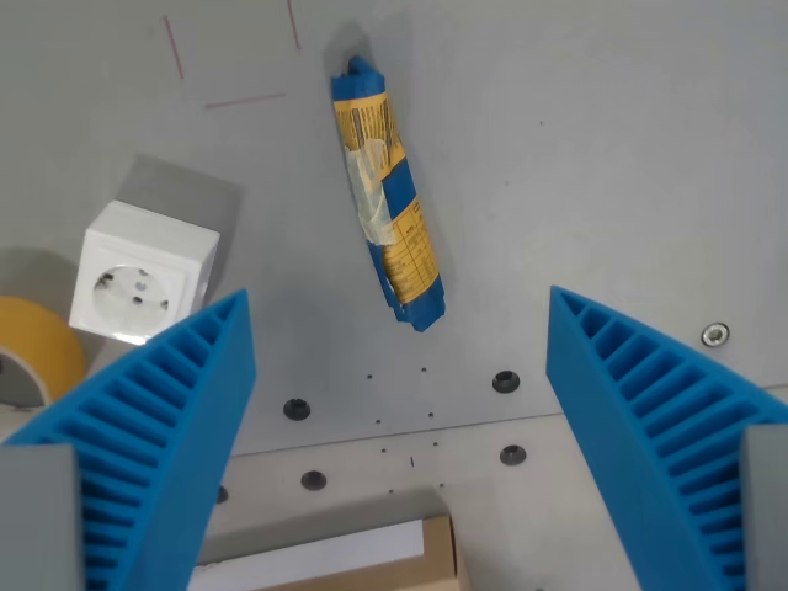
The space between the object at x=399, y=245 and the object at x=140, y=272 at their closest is 9 cm.
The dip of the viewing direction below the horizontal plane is 64°.
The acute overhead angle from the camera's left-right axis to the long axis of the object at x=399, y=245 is 74°.
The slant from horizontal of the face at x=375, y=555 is 87°.
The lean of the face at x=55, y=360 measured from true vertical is 1°.
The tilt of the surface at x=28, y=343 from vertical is 1°.
